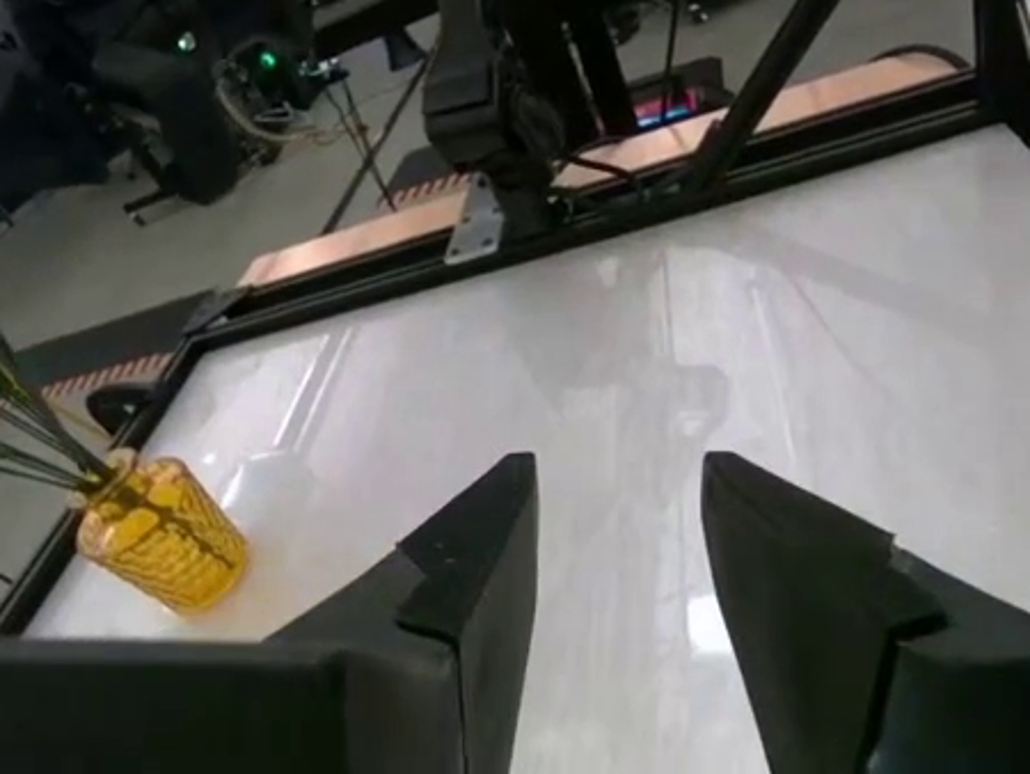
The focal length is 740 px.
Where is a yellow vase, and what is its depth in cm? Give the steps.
Location: (161, 534)
Edges: (102, 490), (242, 574)
Apparent size = sqrt((242 - 102)**2 + (574 - 490)**2) = 163 px
Real size ~ 10.0 cm
Depth = focal length * real size / apparent size = 740 * 10.0 / 163 = 45.4 cm
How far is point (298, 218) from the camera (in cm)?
340.3
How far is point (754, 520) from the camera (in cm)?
8.7
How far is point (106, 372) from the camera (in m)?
2.923
